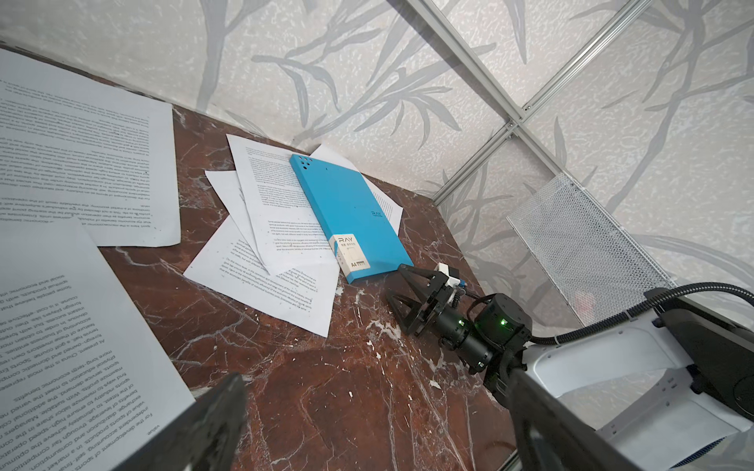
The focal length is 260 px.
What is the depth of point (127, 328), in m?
0.274
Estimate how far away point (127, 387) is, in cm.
25.0
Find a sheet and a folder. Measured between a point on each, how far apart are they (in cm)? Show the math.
Sheet: pixel (87, 151), depth ≈ 35.0 cm
Folder: pixel (365, 242), depth ≈ 57.8 cm
Difference across the image ≈ 37.9 cm
Depth difference = 57.8 − 35.0 = 22.8 cm
Total distance = √(difference across the image² + depth difference²) = √(37.9² + 22.8²) = 44.2 cm
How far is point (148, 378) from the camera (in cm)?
26.1
